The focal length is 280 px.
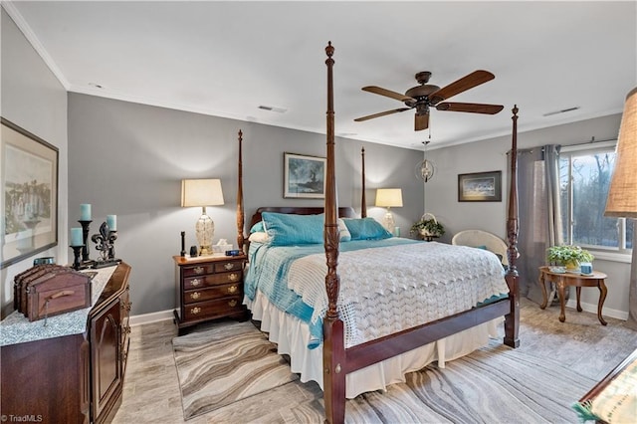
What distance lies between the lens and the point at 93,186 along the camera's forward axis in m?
2.94

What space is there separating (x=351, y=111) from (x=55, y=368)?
3.41 m

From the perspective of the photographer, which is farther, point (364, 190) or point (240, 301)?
point (364, 190)

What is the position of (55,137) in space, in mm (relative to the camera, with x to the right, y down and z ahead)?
(-2305, -649, 2439)

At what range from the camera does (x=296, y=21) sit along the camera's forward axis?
5.89 ft

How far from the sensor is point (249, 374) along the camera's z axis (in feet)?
7.46

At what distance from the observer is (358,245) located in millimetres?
3232

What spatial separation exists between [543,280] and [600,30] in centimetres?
294

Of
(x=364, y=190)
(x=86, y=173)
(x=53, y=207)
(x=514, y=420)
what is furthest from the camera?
(x=364, y=190)

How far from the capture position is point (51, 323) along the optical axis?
4.26ft

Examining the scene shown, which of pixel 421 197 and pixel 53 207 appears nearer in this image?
pixel 53 207

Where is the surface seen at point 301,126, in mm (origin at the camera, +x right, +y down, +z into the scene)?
(-262, -1278, 4184)

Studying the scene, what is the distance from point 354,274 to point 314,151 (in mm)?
2794

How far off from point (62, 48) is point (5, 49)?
55cm

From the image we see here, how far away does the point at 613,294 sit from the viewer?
3480 mm

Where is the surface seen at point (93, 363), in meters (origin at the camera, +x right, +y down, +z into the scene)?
(-1.14, 0.77, 1.41)

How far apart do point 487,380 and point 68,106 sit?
455 centimetres

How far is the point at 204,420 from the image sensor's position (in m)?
1.80

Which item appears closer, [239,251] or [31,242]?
[31,242]

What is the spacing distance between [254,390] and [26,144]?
2.29 m

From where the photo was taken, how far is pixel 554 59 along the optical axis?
2236mm

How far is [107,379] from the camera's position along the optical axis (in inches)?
64.0

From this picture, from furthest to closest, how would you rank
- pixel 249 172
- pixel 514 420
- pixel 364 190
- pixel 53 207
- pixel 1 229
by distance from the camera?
1. pixel 364 190
2. pixel 249 172
3. pixel 53 207
4. pixel 514 420
5. pixel 1 229
